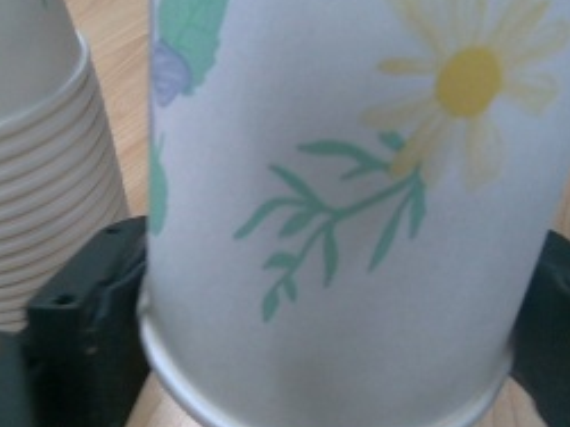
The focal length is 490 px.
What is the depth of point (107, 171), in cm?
14.5
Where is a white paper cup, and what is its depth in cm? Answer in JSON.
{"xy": [371, 110], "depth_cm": 5.3}
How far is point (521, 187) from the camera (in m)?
0.06
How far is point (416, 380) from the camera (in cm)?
7.2
